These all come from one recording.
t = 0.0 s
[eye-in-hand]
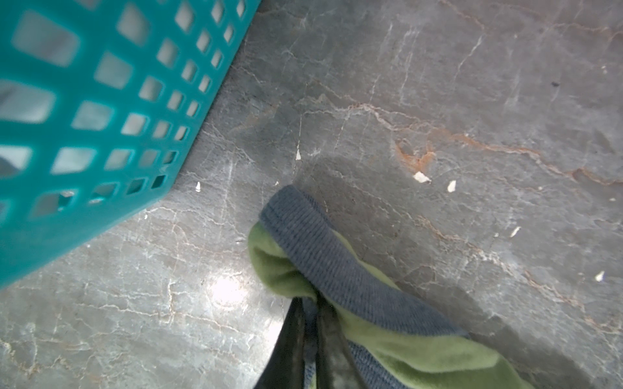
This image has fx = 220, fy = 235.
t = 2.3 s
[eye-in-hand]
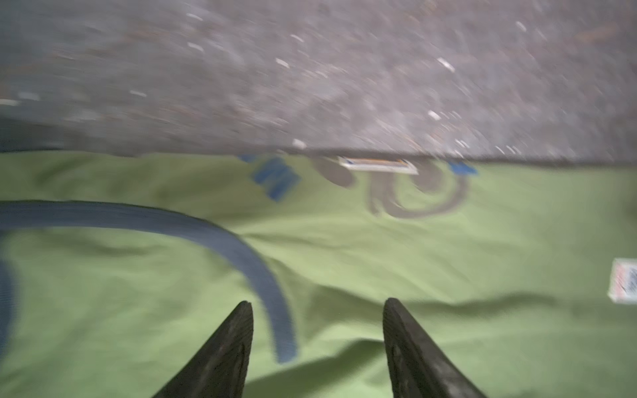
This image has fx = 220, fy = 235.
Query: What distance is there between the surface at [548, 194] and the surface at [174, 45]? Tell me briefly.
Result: About 38.2 cm apart.
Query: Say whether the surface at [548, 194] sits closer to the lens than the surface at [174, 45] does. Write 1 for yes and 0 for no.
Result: 0
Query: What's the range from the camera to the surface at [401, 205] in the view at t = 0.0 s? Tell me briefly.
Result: The depth is 10.2 cm.
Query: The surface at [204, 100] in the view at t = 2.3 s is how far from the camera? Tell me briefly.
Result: 18.5 cm or so.
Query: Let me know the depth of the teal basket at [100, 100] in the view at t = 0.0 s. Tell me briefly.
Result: Estimated at 5.1 cm.
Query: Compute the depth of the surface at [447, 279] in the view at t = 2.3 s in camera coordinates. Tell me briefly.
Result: I'd say 20.4 cm.
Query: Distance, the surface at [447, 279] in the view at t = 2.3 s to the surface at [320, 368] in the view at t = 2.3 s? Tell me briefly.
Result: Around 13.3 cm, point to point.
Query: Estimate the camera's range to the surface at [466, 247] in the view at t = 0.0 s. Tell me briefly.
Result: Looks like 10.0 cm.
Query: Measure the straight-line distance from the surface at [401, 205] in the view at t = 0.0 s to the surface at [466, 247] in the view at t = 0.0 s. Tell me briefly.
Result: Close to 3.4 cm.
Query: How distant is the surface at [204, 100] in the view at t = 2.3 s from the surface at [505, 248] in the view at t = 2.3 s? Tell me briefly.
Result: It's about 30.4 cm.
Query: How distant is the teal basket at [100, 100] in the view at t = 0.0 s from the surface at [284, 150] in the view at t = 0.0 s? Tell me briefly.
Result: Estimated: 6.7 cm.
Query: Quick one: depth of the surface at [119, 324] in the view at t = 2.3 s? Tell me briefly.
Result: 16.0 cm.
